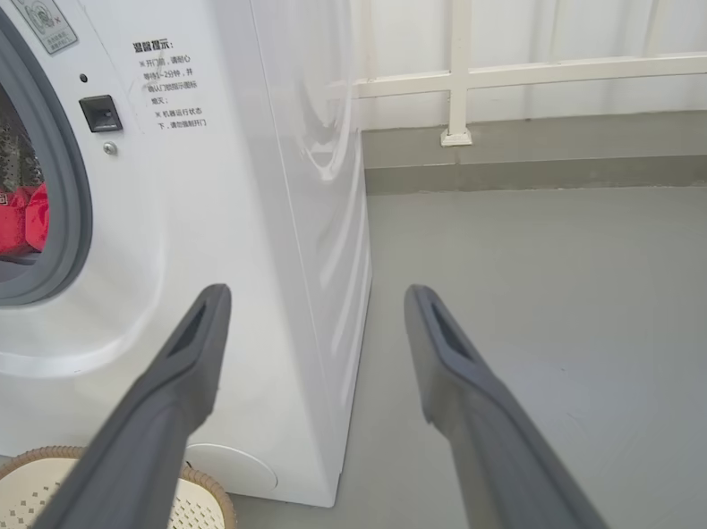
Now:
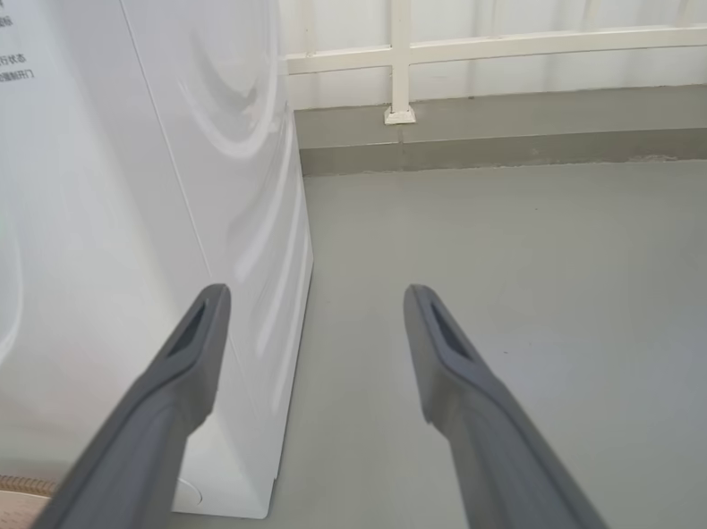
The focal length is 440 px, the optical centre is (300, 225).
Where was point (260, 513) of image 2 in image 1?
[328, 502]
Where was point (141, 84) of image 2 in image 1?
[271, 126]
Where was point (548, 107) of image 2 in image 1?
[607, 130]
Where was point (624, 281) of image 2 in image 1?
[685, 305]
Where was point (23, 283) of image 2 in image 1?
[163, 281]
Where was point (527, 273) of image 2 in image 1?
[585, 295]
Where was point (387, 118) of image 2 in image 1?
[444, 140]
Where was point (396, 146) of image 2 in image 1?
[452, 168]
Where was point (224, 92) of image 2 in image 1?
[317, 126]
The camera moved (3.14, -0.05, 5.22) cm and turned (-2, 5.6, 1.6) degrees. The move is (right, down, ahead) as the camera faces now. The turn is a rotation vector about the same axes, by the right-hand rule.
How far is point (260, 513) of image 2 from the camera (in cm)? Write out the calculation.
Same point in image 1: (328, 502)
Lens distortion: small
Corrected for the turn = (328, 502) rotated by (2, -5.6, -1.6) degrees = (292, 480)
Disparity in y = 480 - 513 = -33 px
Pixels from centre = 480 - 225 = 255 px
Depth = (focal length × move down - pixels from centre × move ahead) / disparity = (440 × (-0.05) - 255 × 5.22) / (-33) = (-22 - 1331.1) / (-33) = -1353.1 / (-33) = 41.0 cm
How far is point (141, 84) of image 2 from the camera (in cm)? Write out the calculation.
Same point in image 1: (271, 126)
Lens distortion: small
Corrected for the turn = (271, 126) rotated by (2, -5.6, -1.6) degrees = (224, 110)
Disparity in x = 224 - 141 = 83 px
Pixels from centre = 224 - 300 = -76 px
Depth = (focal length × move right - pixels from centre × move ahead) / disparity = (440 × 3.14 - (-76) × 5.22) / 83 = (1381.6 - (-396.72)) / 83 = 1778.32 / 83 = 21.4 cm
